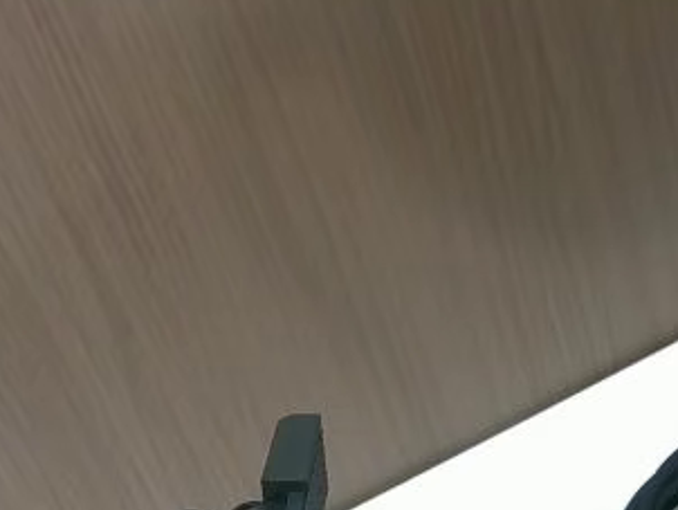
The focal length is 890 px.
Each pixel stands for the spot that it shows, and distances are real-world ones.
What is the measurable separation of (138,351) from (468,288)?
0.482 feet

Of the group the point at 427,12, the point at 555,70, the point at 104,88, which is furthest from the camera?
the point at 555,70

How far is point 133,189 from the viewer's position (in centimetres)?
35.3

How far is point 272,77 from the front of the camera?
35.5cm

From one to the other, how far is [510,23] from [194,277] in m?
0.171

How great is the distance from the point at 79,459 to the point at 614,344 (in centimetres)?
25.9

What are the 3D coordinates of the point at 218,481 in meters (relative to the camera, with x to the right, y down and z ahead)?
(-0.052, 0.100, 0.401)

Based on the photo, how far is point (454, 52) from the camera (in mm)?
373

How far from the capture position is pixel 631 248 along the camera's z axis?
1.416ft

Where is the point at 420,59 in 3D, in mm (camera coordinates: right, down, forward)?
(35, -82, 370)

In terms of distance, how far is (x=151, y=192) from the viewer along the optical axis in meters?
0.355

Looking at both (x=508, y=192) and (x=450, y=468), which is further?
(x=450, y=468)

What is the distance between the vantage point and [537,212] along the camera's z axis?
1.341ft

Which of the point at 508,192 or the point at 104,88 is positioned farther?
the point at 508,192

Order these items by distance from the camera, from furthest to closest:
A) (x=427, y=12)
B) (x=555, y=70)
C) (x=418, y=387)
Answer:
(x=418, y=387), (x=555, y=70), (x=427, y=12)

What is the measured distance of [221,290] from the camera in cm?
37.5

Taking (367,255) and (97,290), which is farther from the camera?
(367,255)

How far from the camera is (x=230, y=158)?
36.0cm

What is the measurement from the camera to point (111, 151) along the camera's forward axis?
13.65 inches

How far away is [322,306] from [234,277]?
0.134ft

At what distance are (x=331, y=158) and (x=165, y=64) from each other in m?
0.075

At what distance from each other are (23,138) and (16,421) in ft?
0.367

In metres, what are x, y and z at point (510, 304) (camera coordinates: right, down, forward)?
(0.083, 0.024, 0.420)
